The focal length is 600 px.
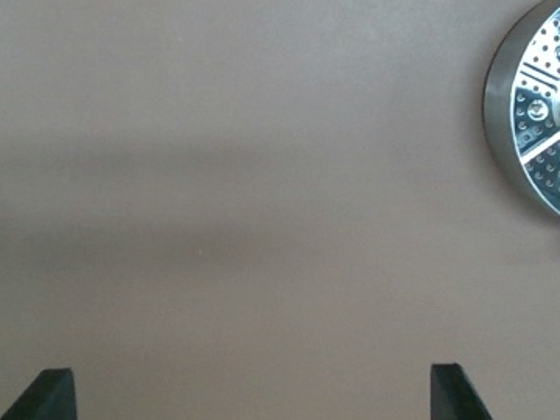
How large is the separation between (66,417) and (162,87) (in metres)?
0.472

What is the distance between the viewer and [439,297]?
2.061ft

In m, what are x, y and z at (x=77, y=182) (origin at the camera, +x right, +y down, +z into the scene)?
(-0.204, -0.028, 0.612)

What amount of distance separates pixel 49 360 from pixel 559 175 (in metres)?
0.561

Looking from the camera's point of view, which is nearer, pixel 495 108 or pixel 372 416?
pixel 495 108

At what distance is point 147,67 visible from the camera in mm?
583

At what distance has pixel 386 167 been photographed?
59.9 cm

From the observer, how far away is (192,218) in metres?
0.616

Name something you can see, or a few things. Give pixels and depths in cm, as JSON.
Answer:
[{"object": "table", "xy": [249, 386], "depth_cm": 65.6}]

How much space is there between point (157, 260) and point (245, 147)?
0.148 m

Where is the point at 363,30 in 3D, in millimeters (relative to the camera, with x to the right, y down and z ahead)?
(81, -174, 569)

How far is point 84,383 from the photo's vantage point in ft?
2.168

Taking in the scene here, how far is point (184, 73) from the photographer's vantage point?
583 mm

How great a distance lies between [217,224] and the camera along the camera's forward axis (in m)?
0.616

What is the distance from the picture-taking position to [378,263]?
2.039ft

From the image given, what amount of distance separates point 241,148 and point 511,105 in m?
0.256

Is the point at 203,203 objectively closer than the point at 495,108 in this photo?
No
